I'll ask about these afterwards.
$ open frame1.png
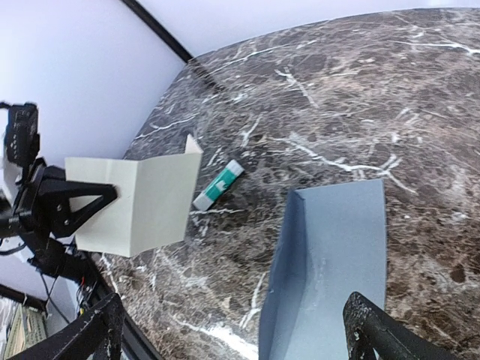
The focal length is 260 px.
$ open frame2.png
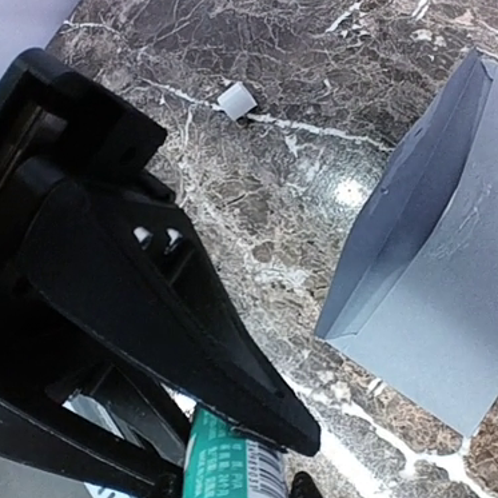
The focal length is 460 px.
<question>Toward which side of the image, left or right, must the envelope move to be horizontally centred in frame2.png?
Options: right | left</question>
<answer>left</answer>
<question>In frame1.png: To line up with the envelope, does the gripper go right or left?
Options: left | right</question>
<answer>left</answer>
